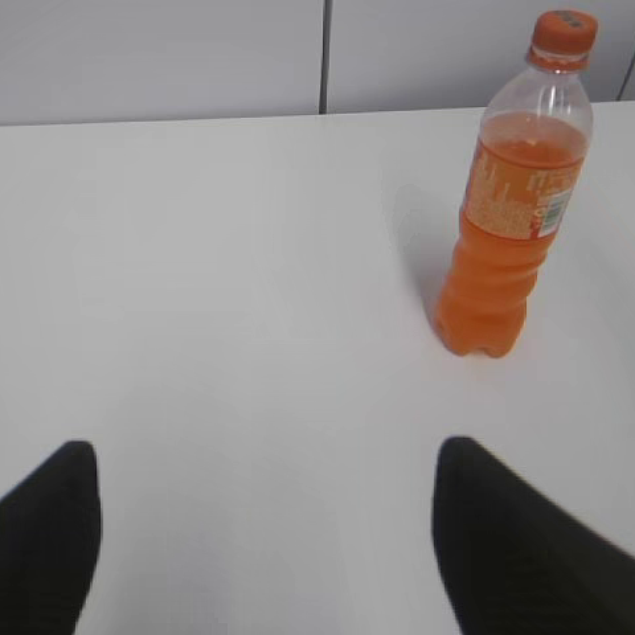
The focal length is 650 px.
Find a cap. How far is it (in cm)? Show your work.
Location: (564, 33)
Opposite edges: (533, 32), (592, 47)
Size in pixels = sqrt((592 - 533)**2 + (47 - 32)**2) = 61 px
Actual size ~ 3.0 cm
Distance = focal length * actual size / size in pixels = 650 * 3.0 / 61 = 32.0 cm
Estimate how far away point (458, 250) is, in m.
0.44
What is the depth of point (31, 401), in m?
0.45
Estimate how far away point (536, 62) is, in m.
0.35
